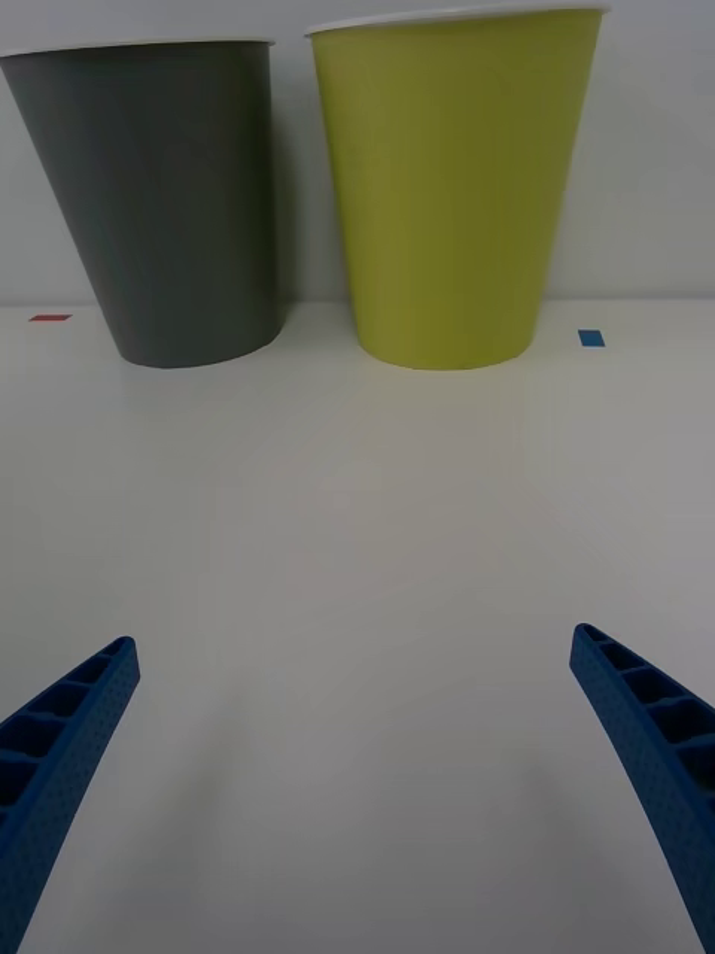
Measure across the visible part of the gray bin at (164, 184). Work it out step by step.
Physical size ~ 23.0 cm
Edges: (134, 46), (148, 364)
Size in pixels = sqrt((148 - 134)**2 + (364 - 46)**2) = 318 px
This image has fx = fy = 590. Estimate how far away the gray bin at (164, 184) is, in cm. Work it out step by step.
Depth = focal length * physical size / size in pixels = 590 * 23.0 / 318 = 42.7 cm
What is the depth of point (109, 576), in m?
0.297
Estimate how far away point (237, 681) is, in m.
0.240
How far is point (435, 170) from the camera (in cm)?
38.3
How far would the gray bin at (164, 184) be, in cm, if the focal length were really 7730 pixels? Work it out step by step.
Depth = focal length * physical size / size in pixels = 7730 * 23.0 / 318 = 559.1 cm
